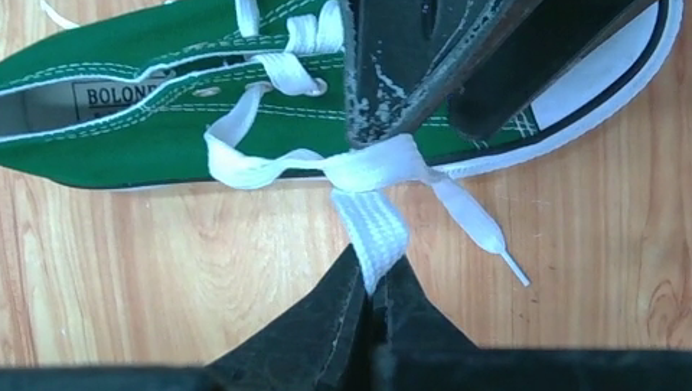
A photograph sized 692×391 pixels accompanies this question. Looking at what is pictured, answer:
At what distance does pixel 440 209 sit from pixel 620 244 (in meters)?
0.074

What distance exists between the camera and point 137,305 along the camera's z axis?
297 millimetres

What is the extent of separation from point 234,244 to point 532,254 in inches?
5.10

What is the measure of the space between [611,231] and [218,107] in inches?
6.22

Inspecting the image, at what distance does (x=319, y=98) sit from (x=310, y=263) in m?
0.089

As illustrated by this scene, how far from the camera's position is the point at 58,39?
0.758ft

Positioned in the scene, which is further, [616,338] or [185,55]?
[616,338]

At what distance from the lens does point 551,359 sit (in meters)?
0.033

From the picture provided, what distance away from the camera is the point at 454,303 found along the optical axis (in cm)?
26.0

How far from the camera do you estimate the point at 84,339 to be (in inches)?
12.07

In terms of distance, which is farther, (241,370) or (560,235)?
(560,235)

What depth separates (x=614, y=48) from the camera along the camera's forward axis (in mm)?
193

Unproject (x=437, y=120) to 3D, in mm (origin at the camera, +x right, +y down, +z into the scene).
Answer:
(32, -26, 215)

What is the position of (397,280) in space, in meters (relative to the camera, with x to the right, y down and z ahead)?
(0.010, 0.016, 0.120)

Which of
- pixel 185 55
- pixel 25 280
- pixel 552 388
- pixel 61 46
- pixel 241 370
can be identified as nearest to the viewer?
pixel 552 388

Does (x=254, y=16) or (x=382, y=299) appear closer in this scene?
(x=382, y=299)

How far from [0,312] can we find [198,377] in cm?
32.3

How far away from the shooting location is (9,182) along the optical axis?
0.303m

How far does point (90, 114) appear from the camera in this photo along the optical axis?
0.225m

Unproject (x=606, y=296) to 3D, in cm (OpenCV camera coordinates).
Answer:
(10.6, 4.1, 24.4)

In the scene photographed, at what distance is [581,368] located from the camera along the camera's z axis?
0.108 feet

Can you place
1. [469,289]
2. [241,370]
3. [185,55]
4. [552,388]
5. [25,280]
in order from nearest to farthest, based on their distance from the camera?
[552,388], [241,370], [185,55], [469,289], [25,280]

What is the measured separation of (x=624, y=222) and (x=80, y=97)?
0.209 metres
